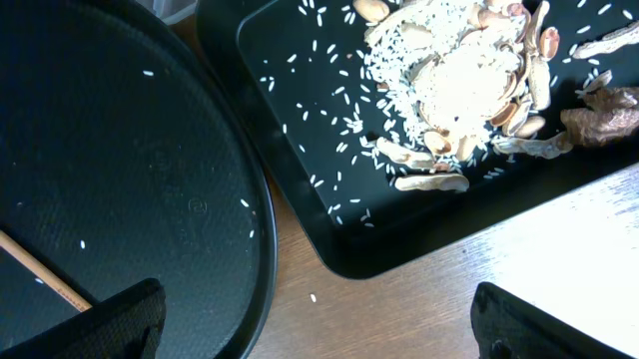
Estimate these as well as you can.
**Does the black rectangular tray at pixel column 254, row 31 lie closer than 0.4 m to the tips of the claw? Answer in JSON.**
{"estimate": true}

